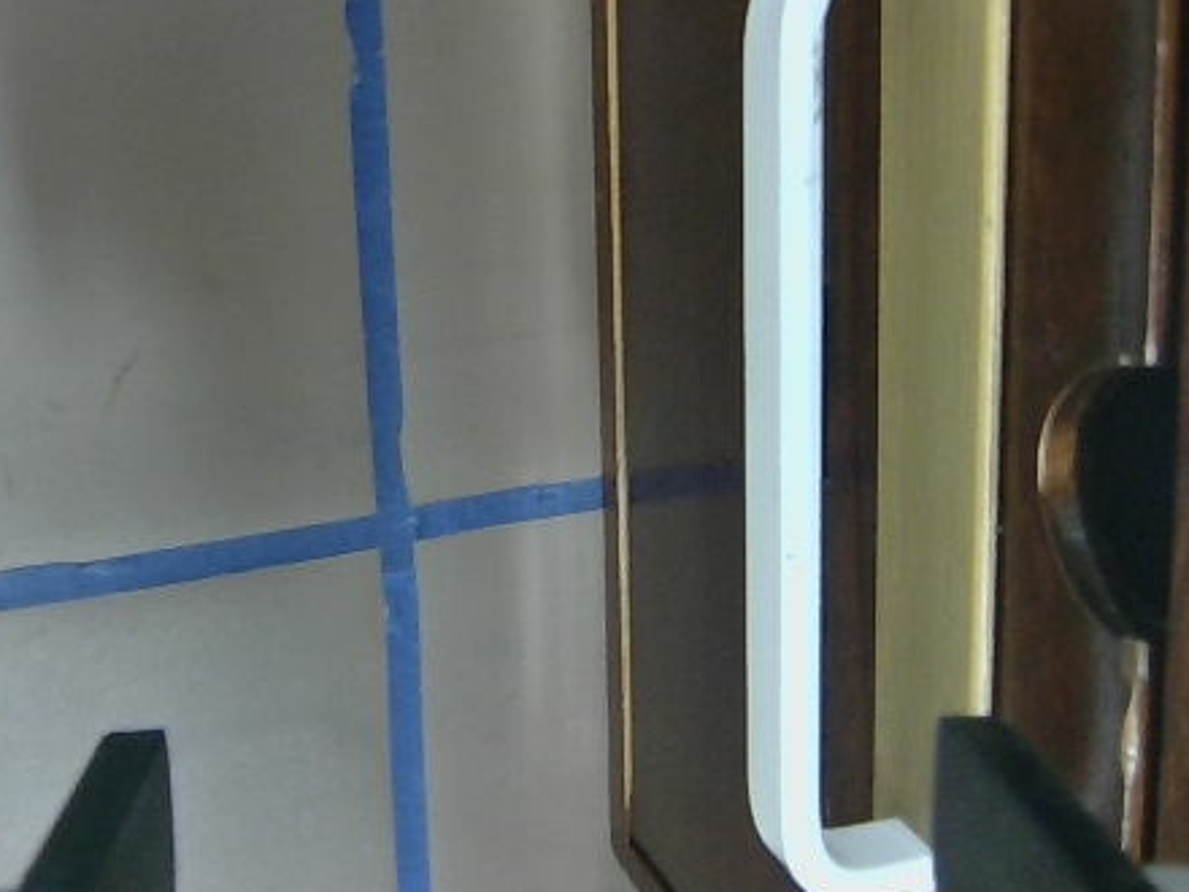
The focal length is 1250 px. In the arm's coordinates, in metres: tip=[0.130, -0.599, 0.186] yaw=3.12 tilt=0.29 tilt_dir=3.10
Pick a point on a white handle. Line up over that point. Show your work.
White handle: at (876, 863)
Spot straight below the gripper: (300, 438)
Error right in the image ~ 0.072 m
Error up in the image ~ -0.045 m
Image right, in the arm's axes = (cos(yaw), sin(yaw)) = (cos(3.12), sin(3.12)) = (-1.000, 0.022)
Image up, in the arm's axes = (-sin(yaw), cos(yaw)) = (-0.022, -1.000)
Move = error right * image right + error up * image up = 0.072 * (-1.000, 0.022) + (-0.045) * (-0.022, -1.000) = (-0.071, 0.047) m
Goal = tip + move = (0.130, -0.599) + (-0.071, 0.047) = (0.059, -0.552) m
Distance to move = sqrt((-0.071)**2 + 0.047**2) = 0.085 m
Lined up before the move (within 0.02 m)? 0.085 >= 0.02, so no
